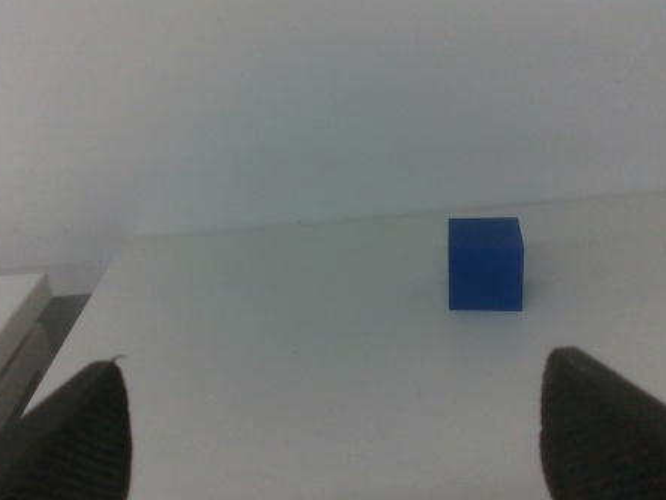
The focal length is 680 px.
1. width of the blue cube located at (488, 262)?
about 5.0 cm
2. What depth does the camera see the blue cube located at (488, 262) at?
about 46.9 cm
